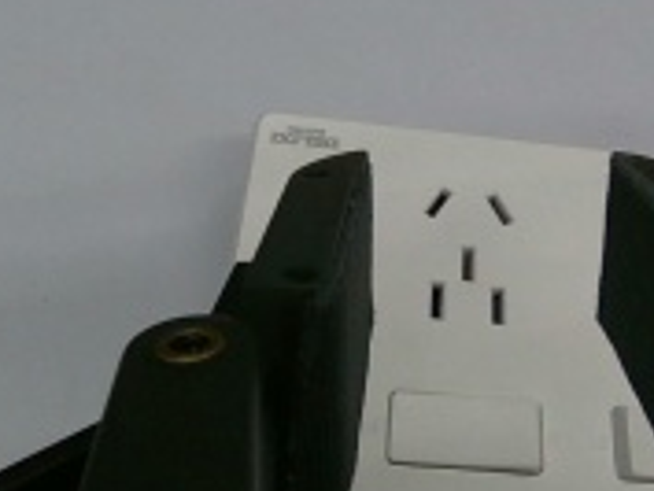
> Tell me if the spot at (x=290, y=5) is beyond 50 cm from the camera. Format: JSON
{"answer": false}
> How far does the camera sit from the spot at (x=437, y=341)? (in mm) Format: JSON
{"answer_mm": 160}
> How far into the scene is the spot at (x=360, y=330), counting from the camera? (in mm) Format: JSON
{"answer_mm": 100}
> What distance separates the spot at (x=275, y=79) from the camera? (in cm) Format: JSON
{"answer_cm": 22.0}
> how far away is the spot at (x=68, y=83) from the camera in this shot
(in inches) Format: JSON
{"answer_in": 8.6}
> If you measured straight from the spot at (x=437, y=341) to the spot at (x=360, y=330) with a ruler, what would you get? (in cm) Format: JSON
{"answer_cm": 6.3}
